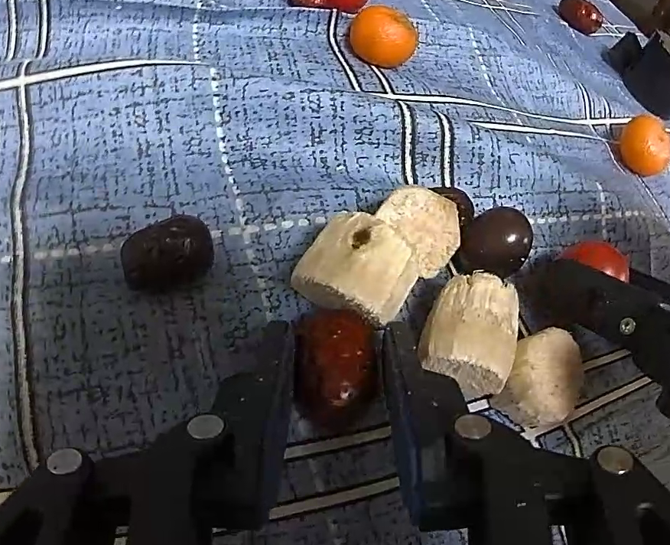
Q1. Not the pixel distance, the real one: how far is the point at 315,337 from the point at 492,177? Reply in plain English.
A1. The actual distance between the point at 315,337 and the point at 492,177 is close to 10.6 cm.

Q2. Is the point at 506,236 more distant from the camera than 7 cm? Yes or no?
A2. yes

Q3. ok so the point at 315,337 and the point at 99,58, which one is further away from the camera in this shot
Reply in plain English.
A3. Out of the point at 315,337 and the point at 99,58, the one further from the camera is the point at 99,58.

